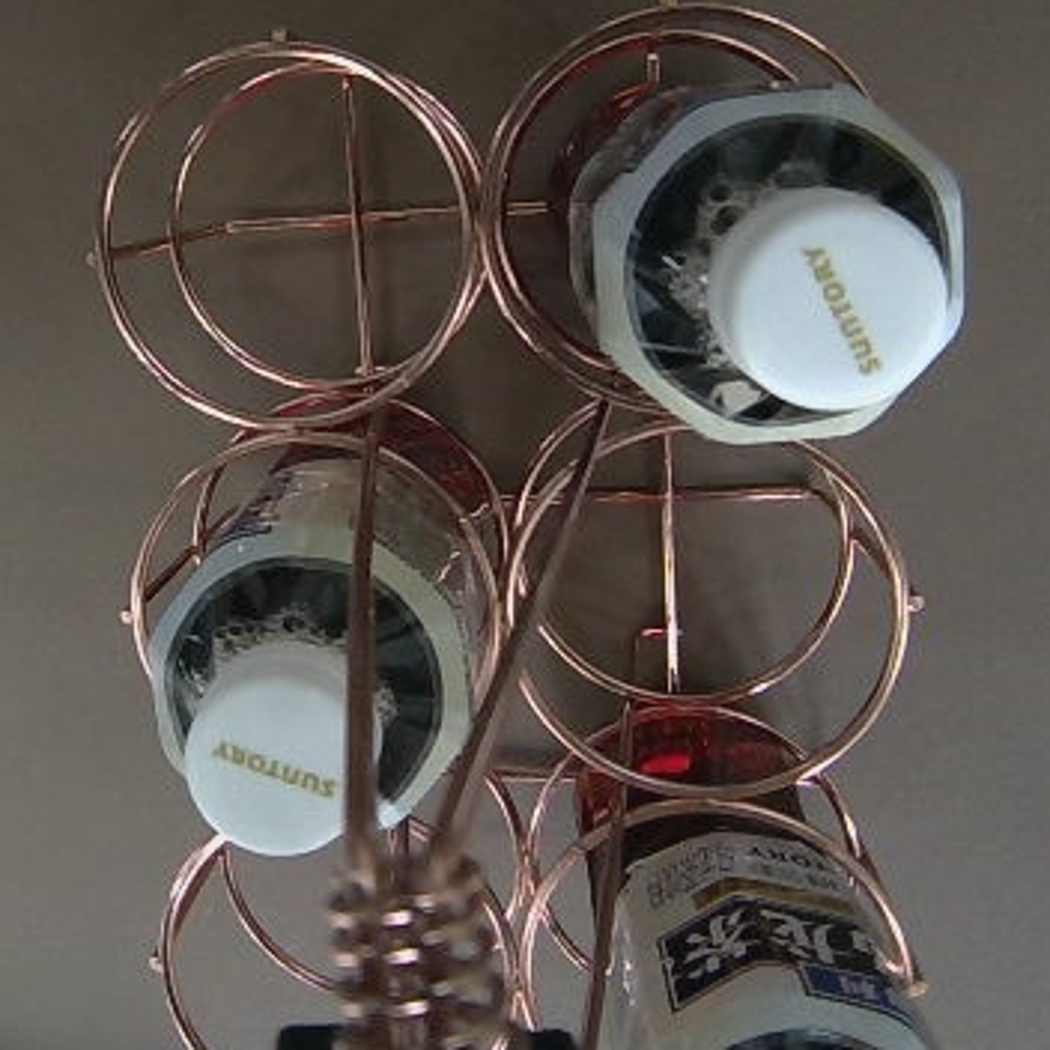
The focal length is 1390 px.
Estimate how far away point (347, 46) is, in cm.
42.0
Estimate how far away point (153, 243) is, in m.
0.439
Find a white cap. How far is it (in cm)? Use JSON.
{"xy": [827, 296], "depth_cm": 21.3}
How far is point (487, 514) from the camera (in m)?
0.423
